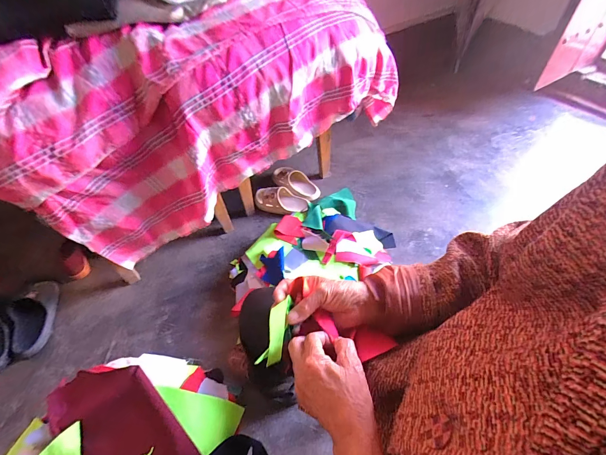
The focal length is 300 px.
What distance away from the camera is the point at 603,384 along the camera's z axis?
0.448 ft

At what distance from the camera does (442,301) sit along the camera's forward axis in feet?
1.219

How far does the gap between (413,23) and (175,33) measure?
1.260 m

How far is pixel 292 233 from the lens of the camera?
95.0 cm

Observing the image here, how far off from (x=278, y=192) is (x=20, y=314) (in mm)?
863

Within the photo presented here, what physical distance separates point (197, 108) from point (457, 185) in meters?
0.962

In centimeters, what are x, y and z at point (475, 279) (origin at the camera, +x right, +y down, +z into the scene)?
(20.9, 6.4, 37.0)

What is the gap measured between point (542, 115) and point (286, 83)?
1281 millimetres

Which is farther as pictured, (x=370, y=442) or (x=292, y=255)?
(x=292, y=255)

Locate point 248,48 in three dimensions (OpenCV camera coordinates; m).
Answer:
(-0.120, -0.396, 0.673)

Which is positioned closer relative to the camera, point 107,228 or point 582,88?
point 107,228

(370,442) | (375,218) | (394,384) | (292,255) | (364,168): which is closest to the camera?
(370,442)

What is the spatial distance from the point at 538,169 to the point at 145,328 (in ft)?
5.211

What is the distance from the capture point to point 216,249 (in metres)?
1.054

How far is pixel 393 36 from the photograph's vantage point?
1.477 meters

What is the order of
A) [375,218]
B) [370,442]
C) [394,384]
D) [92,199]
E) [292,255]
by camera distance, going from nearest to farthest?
[370,442], [394,384], [92,199], [292,255], [375,218]

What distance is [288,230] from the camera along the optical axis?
96.1 centimetres

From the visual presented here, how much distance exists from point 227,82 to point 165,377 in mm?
582

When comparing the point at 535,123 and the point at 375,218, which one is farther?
the point at 535,123

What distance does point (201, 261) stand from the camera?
102.6 cm

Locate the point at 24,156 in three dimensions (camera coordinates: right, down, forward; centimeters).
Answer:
(-56.5, -14.3, 61.7)

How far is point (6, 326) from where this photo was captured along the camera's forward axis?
868 mm
